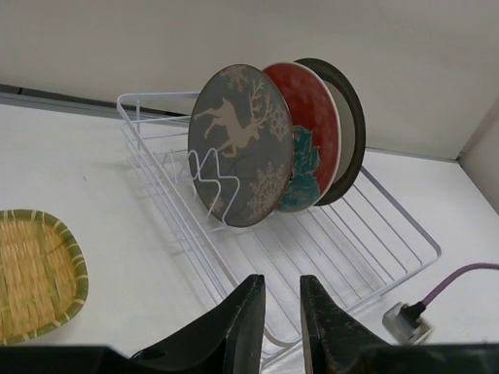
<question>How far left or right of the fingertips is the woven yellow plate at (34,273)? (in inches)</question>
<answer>Left: 11.0in</answer>
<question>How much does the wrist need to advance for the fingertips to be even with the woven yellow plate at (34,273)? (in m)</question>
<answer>0.150m</answer>
